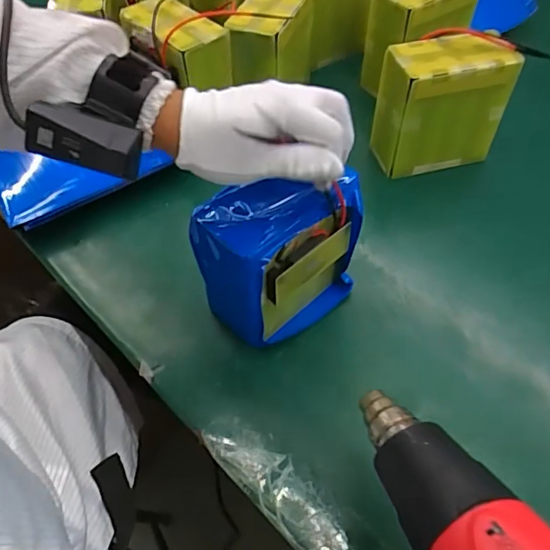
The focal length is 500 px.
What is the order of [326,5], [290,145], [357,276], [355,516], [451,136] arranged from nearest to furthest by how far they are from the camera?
[290,145] < [355,516] < [357,276] < [451,136] < [326,5]

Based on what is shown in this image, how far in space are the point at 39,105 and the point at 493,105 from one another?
512 mm

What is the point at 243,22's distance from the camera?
610 millimetres

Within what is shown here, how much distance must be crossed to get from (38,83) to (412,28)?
20.92 inches

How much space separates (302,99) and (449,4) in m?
0.458

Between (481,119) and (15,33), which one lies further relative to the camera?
(481,119)

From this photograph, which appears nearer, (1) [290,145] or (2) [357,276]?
(1) [290,145]

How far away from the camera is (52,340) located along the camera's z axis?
572 mm

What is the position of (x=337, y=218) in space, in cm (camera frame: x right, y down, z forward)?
(5.7, -5.1, 45.3)

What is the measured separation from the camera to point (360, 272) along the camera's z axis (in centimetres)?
57.3

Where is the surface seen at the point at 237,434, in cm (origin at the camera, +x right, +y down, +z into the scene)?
(-3.4, 14.4, 45.4)

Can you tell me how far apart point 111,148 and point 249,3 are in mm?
454

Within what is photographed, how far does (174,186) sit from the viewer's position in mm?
629

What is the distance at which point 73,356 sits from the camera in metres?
0.574

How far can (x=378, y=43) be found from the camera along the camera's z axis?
0.731 m

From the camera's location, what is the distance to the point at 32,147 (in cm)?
31.8

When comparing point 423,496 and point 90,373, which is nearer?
point 423,496

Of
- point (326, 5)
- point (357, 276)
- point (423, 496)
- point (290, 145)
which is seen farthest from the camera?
point (326, 5)

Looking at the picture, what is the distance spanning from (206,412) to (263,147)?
25.7cm

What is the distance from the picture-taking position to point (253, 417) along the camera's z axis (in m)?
0.465

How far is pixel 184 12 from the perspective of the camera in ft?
2.112

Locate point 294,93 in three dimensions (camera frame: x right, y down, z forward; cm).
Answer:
(1.4, -12.9, 35.8)

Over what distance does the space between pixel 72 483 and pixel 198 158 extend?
0.319m
